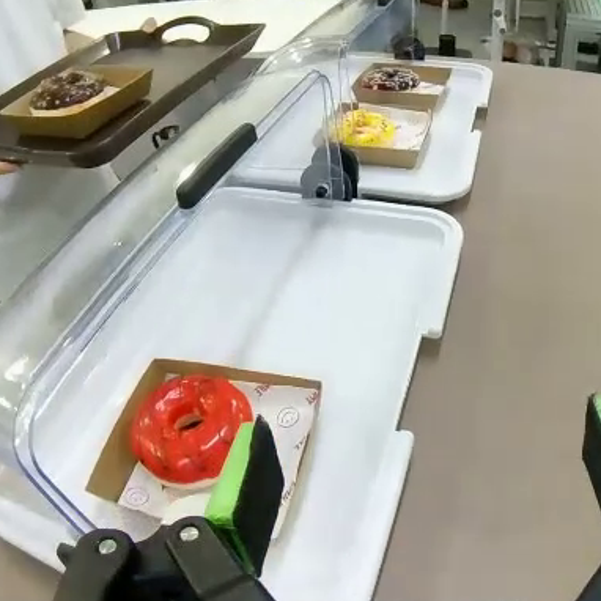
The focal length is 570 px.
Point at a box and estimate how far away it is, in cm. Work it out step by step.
Pixel: (424, 98)
Endpoints: (355, 79), (444, 90)
Size in the image = sqrt((444 - 355)^2 + (90 - 79)^2) = 90 px
True size ≈ 14.5 cm
Distance = focal length * true size / size in the image = 570 * 14.5 / 90 = 91.8 cm
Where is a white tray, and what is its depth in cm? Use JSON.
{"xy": [274, 282], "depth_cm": 54.6}
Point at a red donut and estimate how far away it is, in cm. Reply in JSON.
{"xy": [186, 424], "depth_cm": 38.3}
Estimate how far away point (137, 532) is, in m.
0.311
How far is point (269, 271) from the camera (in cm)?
56.0
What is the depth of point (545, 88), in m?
0.952
